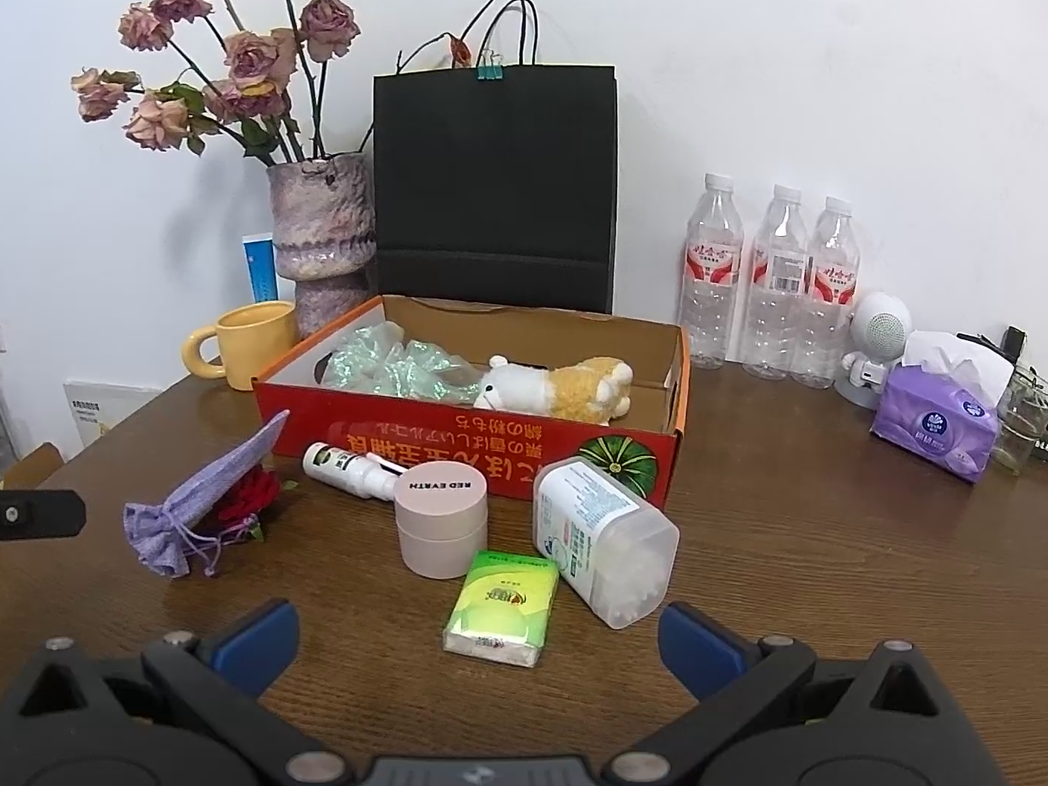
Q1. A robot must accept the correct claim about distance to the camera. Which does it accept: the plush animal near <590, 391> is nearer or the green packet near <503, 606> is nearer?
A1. the green packet is nearer

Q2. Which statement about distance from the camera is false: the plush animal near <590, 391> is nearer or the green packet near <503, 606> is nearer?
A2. the plush animal is nearer

